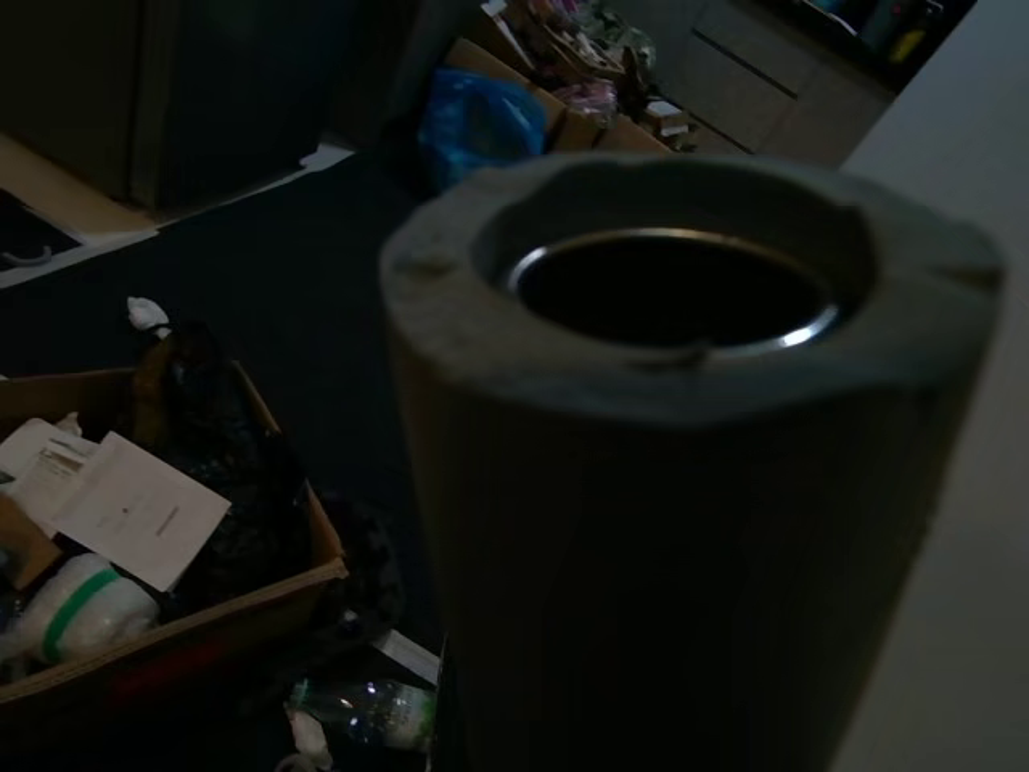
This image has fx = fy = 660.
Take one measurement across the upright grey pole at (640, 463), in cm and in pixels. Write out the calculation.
Real size: about 6.0 cm
Endpoints: (412, 463), (946, 463)
Size in the image = 946 - 412 = 534 px
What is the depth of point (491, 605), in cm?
7.9
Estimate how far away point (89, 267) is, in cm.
94.7
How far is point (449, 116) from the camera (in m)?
1.503
